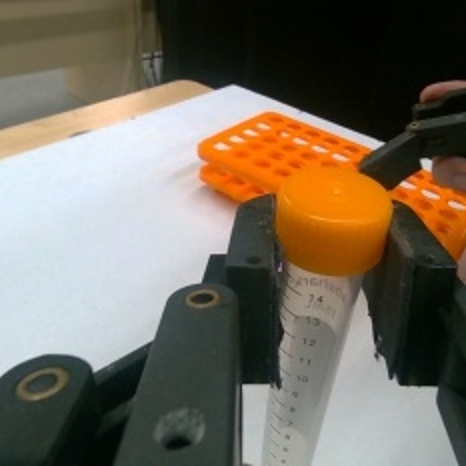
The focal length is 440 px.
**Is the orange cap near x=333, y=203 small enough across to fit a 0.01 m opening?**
nope

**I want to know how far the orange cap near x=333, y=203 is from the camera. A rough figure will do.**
0.09 m

